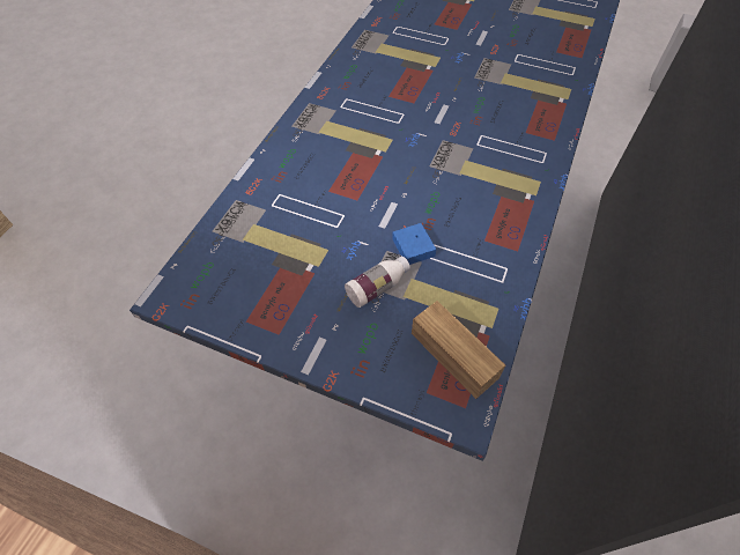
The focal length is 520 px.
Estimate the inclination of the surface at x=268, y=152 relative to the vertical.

90 deg

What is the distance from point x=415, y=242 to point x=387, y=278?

11.3 centimetres

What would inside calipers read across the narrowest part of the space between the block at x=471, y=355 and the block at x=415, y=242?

12.0 centimetres

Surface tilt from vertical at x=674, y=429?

0 deg

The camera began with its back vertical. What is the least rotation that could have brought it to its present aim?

56 deg

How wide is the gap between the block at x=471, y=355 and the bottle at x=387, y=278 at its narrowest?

8.5 centimetres

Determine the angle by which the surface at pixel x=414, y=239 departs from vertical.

90 deg

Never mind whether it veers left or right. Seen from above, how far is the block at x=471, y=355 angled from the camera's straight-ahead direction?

39 deg

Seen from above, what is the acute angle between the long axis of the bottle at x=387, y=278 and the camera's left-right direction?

36 deg

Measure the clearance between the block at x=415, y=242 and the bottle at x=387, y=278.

1.0 centimetres

